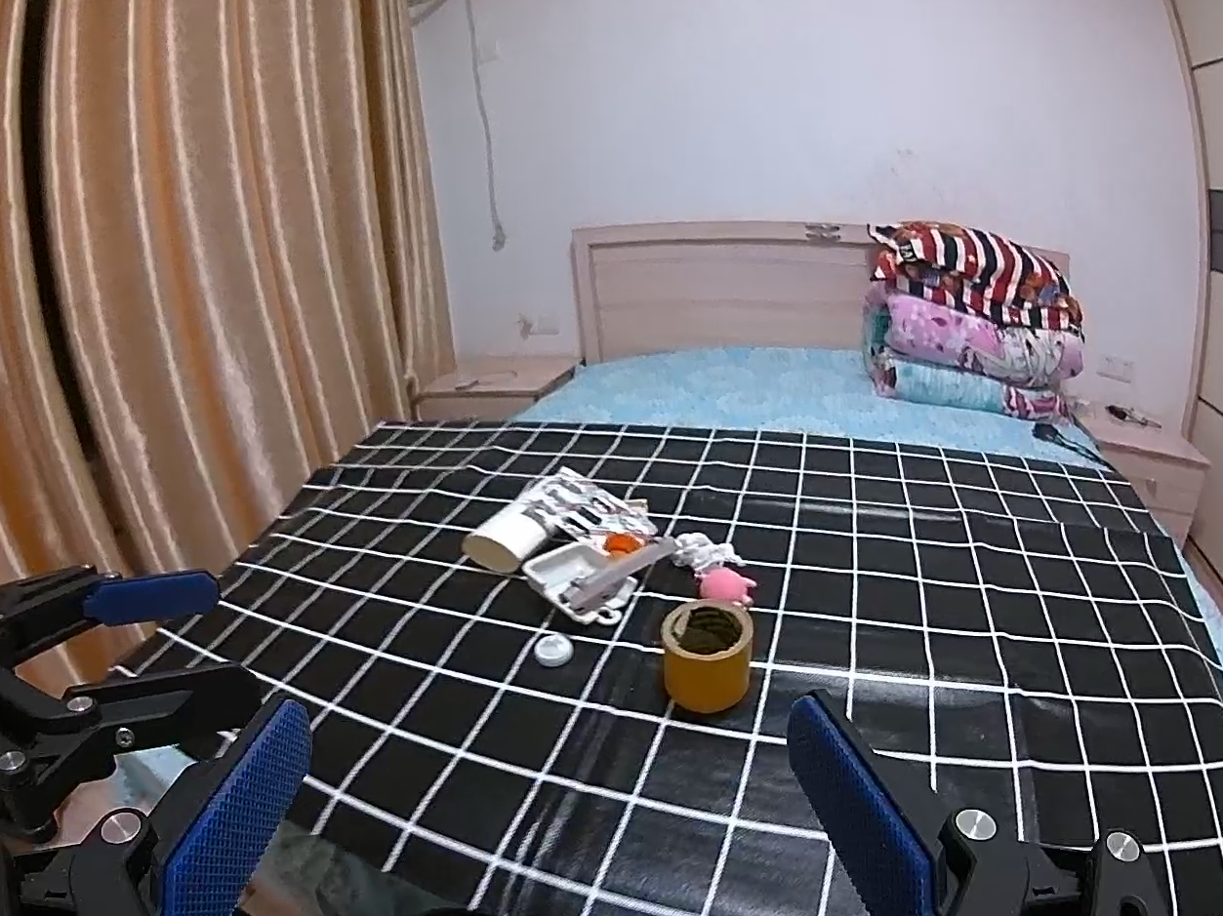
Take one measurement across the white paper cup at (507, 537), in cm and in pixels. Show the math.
True size ≈ 5.1 cm
Endpoints: (480, 565), (529, 516)
Apparent size = sqrt((529 - 480)^2 + (565 - 516)^2) = 69 px
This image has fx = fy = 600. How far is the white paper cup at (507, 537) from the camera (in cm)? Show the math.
Depth = focal length * true size / apparent size = 600 * 5.1 / 69 = 44.3 cm
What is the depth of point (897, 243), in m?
1.297
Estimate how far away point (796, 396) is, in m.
1.493
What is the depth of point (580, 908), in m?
0.218
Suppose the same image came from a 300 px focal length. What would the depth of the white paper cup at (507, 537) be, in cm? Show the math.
Depth = focal length * true size / apparent size = 300 * 5.1 / 69 = 22.2 cm
